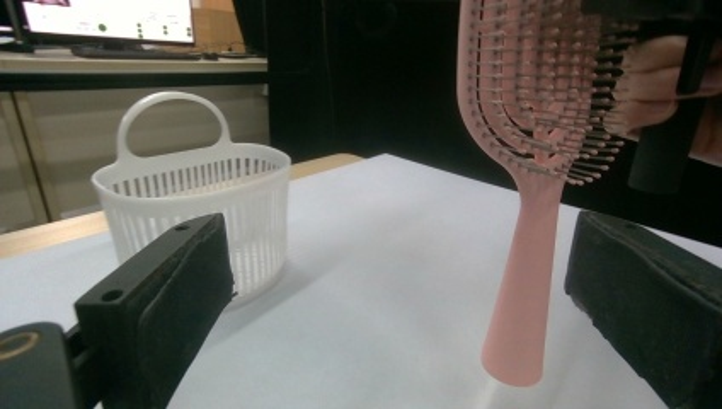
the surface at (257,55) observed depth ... 1817 millimetres
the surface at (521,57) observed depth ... 144 millimetres
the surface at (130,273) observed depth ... 64 millimetres
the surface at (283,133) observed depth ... 1458 millimetres
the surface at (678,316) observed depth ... 63 millimetres
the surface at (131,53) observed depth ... 1411 millimetres
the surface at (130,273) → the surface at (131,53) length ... 1698 millimetres
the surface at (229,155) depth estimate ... 327 millimetres
